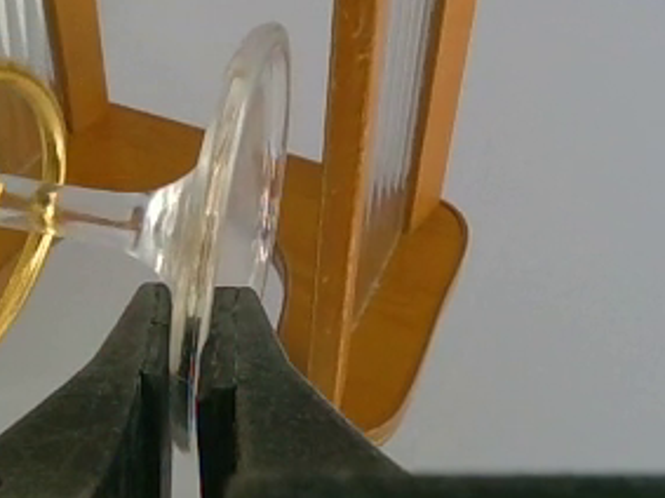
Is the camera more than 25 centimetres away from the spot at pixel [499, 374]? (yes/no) Yes
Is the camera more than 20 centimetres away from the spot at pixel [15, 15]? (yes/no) Yes
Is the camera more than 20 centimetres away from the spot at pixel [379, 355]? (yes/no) Yes
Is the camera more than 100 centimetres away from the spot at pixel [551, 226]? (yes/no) No
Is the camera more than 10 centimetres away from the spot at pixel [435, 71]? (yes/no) Yes
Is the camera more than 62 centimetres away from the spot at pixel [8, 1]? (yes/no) No
